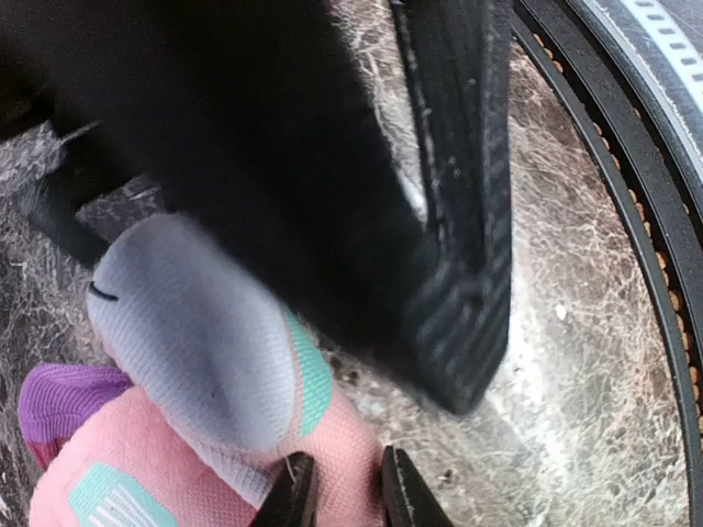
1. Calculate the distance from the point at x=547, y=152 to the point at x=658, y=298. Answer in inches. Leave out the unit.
2.9
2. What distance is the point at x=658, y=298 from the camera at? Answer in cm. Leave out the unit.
11.1
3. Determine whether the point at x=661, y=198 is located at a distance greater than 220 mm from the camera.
no
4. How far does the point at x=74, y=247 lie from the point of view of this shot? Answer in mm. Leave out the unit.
100
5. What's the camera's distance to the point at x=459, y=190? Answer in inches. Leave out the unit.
2.0
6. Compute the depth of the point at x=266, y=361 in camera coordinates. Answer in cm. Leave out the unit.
7.3
